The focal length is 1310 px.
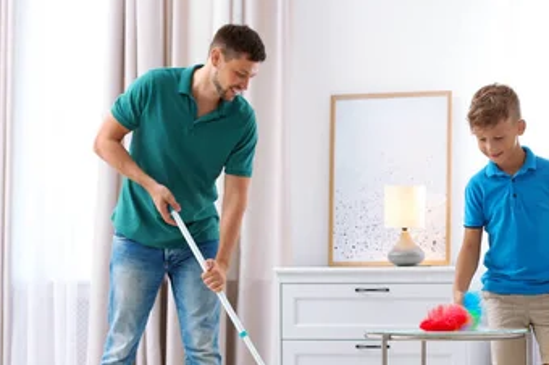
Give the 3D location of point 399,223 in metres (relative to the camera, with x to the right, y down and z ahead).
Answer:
(0.45, 0.15, 4.69)

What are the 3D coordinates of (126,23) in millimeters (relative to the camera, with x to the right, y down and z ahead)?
(-565, -608, 5049)

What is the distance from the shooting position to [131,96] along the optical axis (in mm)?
4160

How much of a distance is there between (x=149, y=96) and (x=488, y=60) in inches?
57.5

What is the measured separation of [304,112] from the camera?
5155mm

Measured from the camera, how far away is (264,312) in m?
4.91

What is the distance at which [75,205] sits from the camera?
524 cm

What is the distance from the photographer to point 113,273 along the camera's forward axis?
4299 mm

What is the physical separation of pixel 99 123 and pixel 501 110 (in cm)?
238

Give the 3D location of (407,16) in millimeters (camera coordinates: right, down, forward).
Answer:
(515, -640, 5086)

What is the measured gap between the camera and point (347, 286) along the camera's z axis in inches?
180

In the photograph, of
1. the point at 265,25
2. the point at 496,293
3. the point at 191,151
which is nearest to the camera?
the point at 496,293

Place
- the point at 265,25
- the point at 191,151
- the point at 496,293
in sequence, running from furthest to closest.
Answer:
the point at 265,25, the point at 191,151, the point at 496,293

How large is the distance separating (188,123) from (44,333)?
1.45m

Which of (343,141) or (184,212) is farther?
(343,141)

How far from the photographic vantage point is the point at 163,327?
16.1 ft

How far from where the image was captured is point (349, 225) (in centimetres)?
504

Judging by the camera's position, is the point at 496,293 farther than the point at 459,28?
No

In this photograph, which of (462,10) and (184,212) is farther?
(462,10)

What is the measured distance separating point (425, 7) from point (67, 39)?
144cm

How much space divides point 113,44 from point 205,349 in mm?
1390

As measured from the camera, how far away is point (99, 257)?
16.4 ft

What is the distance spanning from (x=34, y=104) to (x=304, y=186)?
114cm
